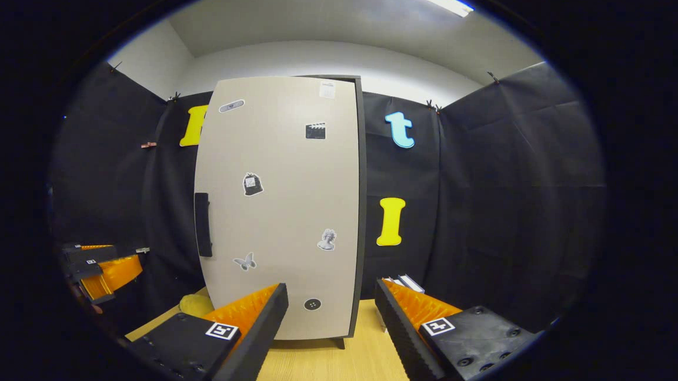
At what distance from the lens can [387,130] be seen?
1.131m

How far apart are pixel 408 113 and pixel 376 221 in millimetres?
894

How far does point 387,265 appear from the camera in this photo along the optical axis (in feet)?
3.559

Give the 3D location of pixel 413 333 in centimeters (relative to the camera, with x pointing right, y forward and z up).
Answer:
(3.9, 6.3, -8.0)

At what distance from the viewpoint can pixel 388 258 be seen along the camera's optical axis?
3.571 feet

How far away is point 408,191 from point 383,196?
7.24 inches

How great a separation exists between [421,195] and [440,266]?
21.86 inches

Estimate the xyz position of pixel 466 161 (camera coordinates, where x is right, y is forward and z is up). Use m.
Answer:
(0.778, 0.955, 0.212)

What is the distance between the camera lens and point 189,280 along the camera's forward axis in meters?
0.639

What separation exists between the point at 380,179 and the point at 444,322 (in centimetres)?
106.8

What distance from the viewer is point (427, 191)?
116.7 centimetres

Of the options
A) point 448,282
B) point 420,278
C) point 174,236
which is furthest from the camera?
point 420,278

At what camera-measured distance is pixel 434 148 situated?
1.207 m

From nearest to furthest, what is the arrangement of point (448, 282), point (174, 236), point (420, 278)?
point (174, 236)
point (448, 282)
point (420, 278)

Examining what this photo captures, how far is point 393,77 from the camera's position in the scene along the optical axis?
122.6 cm

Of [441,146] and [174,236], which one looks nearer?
[174,236]

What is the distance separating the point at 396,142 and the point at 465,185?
0.525 metres

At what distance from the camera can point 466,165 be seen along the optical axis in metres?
0.945

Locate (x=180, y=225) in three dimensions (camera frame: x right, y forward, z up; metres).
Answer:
(-0.765, 0.664, -0.182)

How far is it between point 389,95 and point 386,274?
1.399m

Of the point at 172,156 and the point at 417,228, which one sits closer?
the point at 172,156

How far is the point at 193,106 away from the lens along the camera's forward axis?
28.53 inches

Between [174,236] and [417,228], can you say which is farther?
[417,228]
